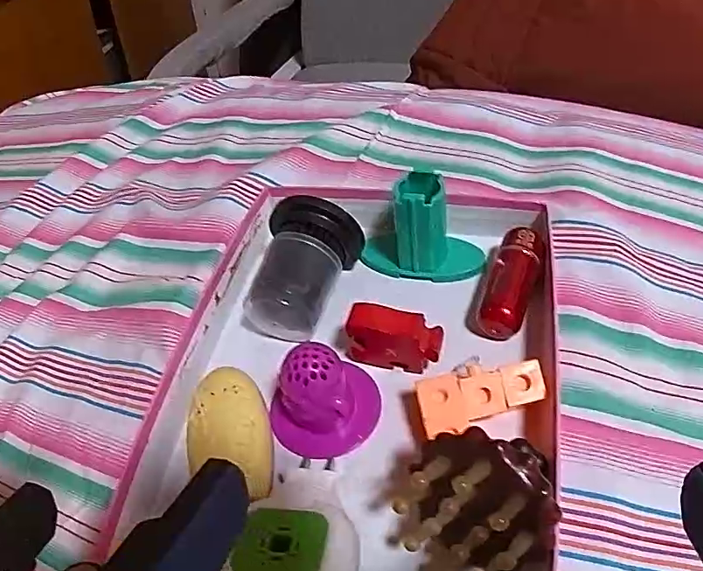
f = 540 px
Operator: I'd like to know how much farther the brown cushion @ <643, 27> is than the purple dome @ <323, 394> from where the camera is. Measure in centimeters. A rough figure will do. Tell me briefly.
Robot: 21 cm more distance.
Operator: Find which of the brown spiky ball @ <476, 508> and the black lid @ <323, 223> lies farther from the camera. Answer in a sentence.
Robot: The farther one is the black lid.
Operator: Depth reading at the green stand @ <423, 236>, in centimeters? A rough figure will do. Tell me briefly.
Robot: 30 cm, roughly.
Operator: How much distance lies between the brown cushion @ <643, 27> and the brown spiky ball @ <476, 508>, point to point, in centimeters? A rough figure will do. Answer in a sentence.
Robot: It comes to 50 cm.
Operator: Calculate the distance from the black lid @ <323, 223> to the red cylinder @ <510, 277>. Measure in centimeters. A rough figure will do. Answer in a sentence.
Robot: That's roughly 11 cm.
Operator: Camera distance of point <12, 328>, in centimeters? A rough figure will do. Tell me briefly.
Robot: 36 cm, roughly.
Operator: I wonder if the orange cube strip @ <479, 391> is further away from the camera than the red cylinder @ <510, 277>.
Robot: no
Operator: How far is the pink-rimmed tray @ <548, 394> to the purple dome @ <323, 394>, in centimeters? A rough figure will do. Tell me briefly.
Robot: Roughly 10 cm.
